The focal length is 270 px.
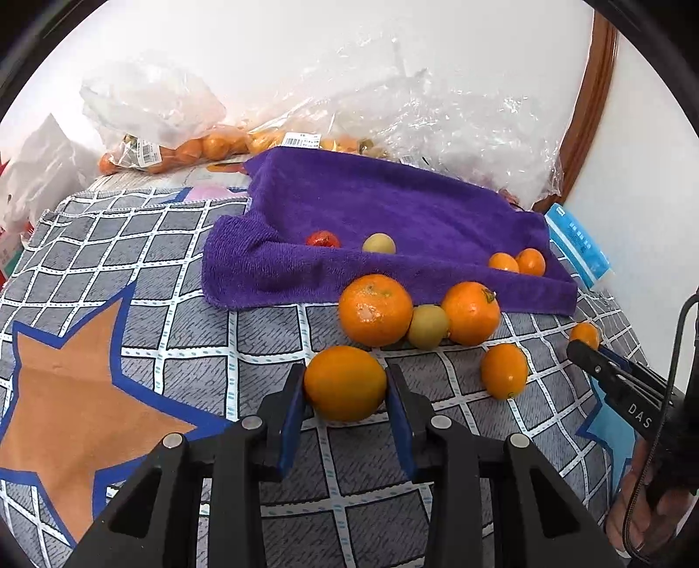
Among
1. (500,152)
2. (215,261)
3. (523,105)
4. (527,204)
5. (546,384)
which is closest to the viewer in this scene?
(215,261)

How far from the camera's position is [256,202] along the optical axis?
0.561ft

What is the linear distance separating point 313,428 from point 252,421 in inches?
1.76

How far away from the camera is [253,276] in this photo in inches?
5.35

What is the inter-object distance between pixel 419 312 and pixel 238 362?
10.4 centimetres

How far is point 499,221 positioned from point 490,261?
5.45 inches

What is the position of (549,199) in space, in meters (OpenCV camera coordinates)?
(0.545, -0.278, 0.522)

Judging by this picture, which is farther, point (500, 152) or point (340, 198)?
point (500, 152)

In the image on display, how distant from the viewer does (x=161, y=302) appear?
0.452ft

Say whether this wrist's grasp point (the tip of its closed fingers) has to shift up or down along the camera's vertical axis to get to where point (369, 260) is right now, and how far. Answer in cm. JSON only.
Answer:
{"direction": "up", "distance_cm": 5.9}

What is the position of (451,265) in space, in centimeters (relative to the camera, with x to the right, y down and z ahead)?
(7.0, -2.5, 16.6)

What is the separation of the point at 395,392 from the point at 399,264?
0.086m

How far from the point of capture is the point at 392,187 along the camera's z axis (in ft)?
1.019

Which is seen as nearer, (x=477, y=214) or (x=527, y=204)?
(x=477, y=214)

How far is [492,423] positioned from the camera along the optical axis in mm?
131

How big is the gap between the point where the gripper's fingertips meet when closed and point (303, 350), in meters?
0.026

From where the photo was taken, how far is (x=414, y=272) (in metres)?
0.161

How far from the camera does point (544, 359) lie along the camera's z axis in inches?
6.95

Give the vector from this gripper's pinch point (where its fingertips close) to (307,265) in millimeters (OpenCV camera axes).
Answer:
(-20, -55, 12)

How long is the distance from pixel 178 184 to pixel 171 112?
8.6 cm

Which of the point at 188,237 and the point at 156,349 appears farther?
the point at 188,237

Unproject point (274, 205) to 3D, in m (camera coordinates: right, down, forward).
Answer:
(-0.054, -0.075, 0.192)

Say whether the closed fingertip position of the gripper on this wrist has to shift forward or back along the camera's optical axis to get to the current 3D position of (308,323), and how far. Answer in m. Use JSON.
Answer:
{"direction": "forward", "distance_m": 0.022}

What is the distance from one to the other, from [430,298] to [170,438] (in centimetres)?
16.3

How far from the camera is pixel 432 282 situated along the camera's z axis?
167mm

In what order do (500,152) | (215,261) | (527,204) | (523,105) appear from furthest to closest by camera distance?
(527,204)
(500,152)
(523,105)
(215,261)

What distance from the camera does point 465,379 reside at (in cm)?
15.0
